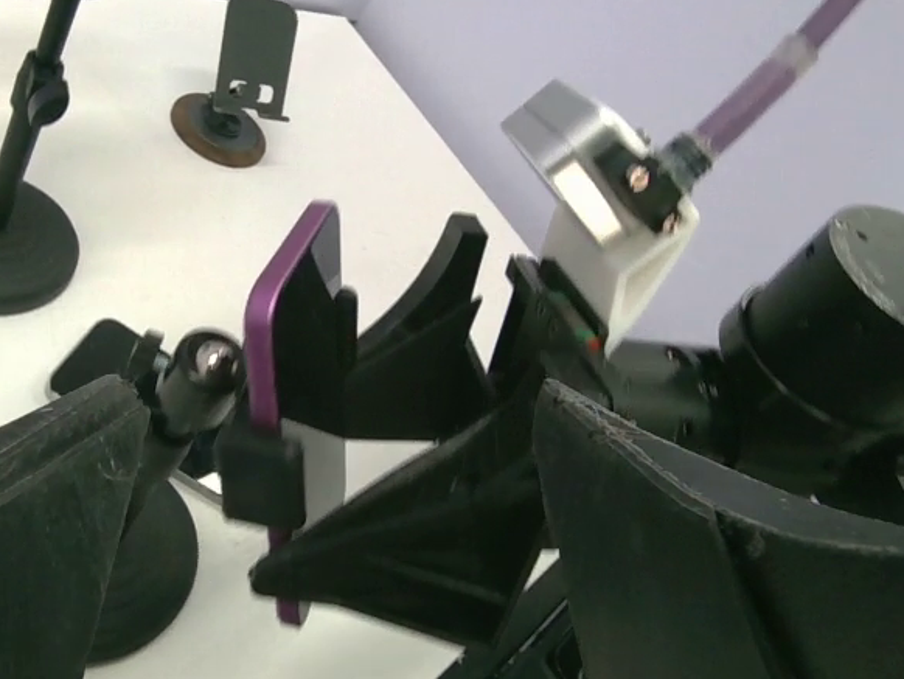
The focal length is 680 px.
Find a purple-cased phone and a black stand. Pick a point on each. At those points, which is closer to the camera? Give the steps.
Purple-cased phone: at (311, 240), depth ≈ 19.2 cm
Black stand: at (221, 134), depth ≈ 62.4 cm
Comparison: 19.2 < 62.4
Closer: purple-cased phone
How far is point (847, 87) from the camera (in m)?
0.621
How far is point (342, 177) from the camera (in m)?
0.705
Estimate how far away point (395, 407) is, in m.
0.278
